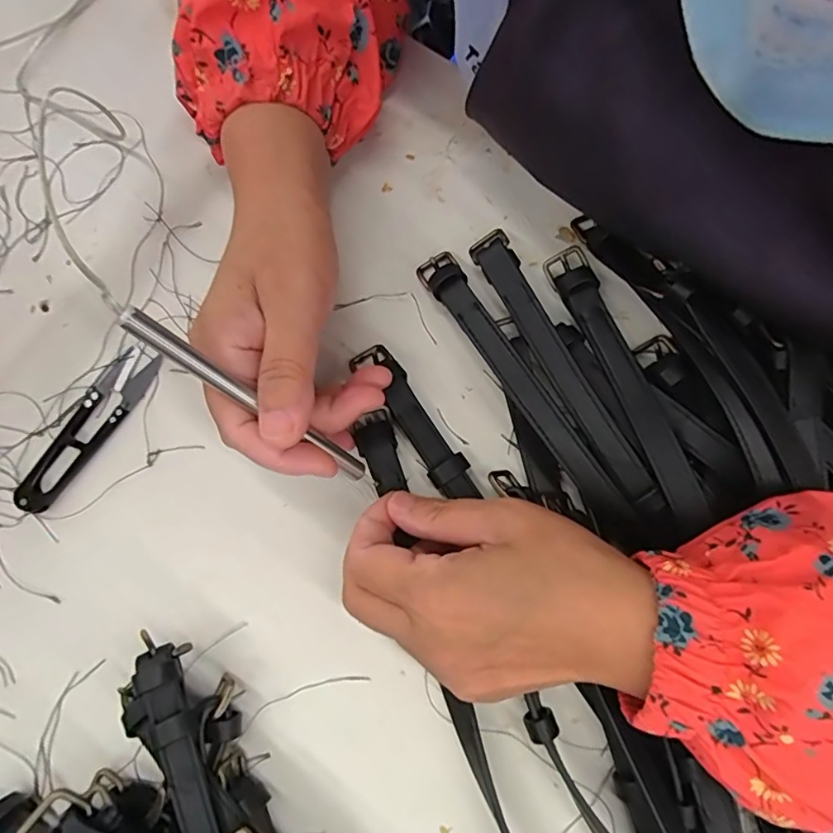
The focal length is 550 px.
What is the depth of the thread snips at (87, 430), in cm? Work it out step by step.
Opposite edges: (154, 356), (22, 511)
Real span across the view ≈ 10.7 cm
Span in pixels = √((154 - 22)² + (511 - 356)²) = 204 px
Depth = focal length · real span / span in pixels = 550 · 10.7 / 204 = 28.8 cm
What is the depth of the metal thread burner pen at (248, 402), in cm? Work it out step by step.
Opposite edges: (122, 314), (365, 475)
Real span across the view ≈ 12.2 cm
Span in pixels = √((365 - 122)² + (475 - 314)²) = 291 px
Depth = focal length · real span / span in pixels = 550 · 12.2 / 291 = 23.1 cm
